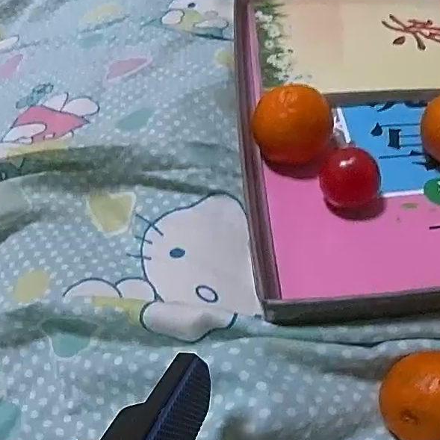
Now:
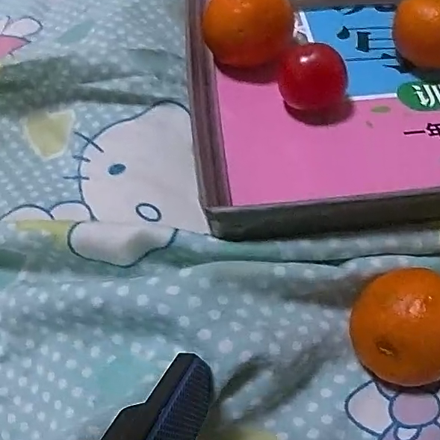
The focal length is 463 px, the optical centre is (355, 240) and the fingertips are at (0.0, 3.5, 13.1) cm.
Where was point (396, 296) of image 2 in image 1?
[418, 375]
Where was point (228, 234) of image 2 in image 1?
[279, 320]
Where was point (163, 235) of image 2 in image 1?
[225, 319]
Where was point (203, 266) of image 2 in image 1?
[257, 339]
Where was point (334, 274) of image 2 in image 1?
[367, 355]
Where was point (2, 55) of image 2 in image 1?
[63, 132]
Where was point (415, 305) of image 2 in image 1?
[434, 383]
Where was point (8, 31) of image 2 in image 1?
[67, 108]
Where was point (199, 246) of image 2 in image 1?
[255, 328]
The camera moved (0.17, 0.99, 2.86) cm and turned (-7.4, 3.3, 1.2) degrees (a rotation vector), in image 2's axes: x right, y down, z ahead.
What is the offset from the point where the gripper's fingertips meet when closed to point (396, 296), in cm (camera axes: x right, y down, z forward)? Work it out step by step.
In image 1: (418, 375)
Lens distortion: too large to triangulate
Depth by eye ≈ 13.4 cm
Right of the camera = (x - centre x) × depth / focal length = (396 - 355) × 13.4 / 463 = 1.2 cm
Down from the camera = (y - centre y) × depth / focal length = (296 - 240) × 13.4 / 463 = 1.6 cm
From the fingertips = (right, down, depth) - fingertips = (1.2, 1.6, 13.4) - (0.0, 3.5, 13.1) = (1.2, -1.9, 0.3) cm
Between the fingers? maybe
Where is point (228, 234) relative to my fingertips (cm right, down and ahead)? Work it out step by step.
In image 1: (279, 320)
Lens distortion: small
Corrected for the turn = (279, 320) rotated by (7.4, -3.3, -1.2) degrees = (254, 262)
Shift in y = 262 - 234 = 28 px
Pixels from centre = 262 - 240 = 22 px
Depth = (focal length × move down - pixels from centre × move ahead) / shift = (463 × 0.99 - 22 × 2.86) / 28 = (458.37 - 62.92) / 28 = 395.45 / 28 = 14.1 cm
Right of the camera = (x - centre x) × depth / focal length = (228 - 355) × 14.1 / 463 = -3.9 cm
Down from the camera = (y - centre y) × depth / focal length = (234 - 240) × 14.1 / 463 = -0.2 cm
From the fingertips = (right, down, depth) - fingertips = (-3.9, -0.2, 14.1) - (0.0, 3.5, 13.1) = (-3.9, -3.7, 1.0) cm
Between the fingers? no
